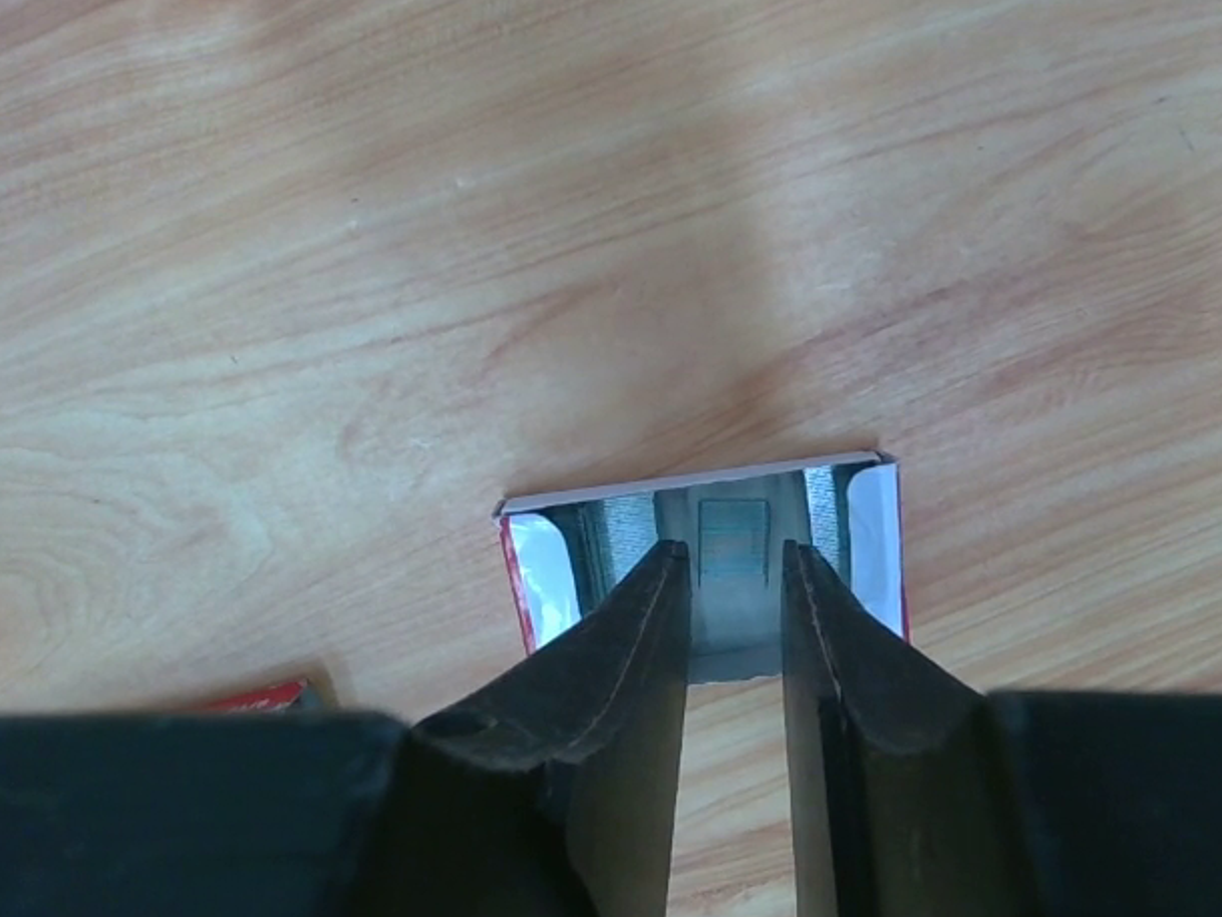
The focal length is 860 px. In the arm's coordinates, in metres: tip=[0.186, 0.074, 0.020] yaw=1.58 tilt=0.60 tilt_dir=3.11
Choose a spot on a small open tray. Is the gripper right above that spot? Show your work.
Small open tray: at (586, 540)
Where the gripper would land: (702, 550)
Offset right in the image ≈ -0.020 m
Offset up in the image ≈ 0.004 m
Image right, in the arm's axes = (cos(yaw), sin(yaw)) = (cos(1.58), sin(1.58)) = (-0.009, 1.000)
Image up, in the arm's axes = (-sin(yaw), cos(yaw)) = (-1.000, -0.009)
Move = offset right × image right + offset up × image up = -0.020 × (-0.009, 1.000) + 0.004 × (-1.000, -0.009) = (-0.004, -0.020) m
Target = tip + move = (0.186, 0.074) + (-0.004, -0.020) = (0.182, 0.054) m
Distance to move = √((-0.004)² + (-0.020)²) = 0.02040 m
Lined up (within 0.02 m)? 0.02040 ≥ 0.02, so no
